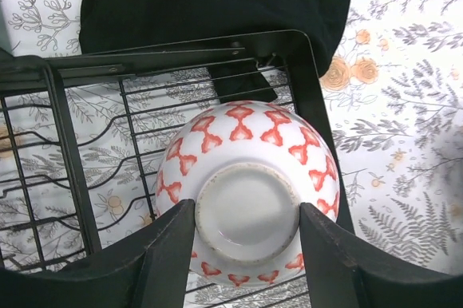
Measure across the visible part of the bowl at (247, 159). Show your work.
Real size ≈ 10.1 cm
Opposite edges: (194, 271), (295, 114)
Apparent size = √((295 - 194)² + (271 - 114)²) = 187 px
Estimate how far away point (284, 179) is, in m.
0.142
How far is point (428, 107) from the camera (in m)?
0.357
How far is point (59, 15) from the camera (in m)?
0.276
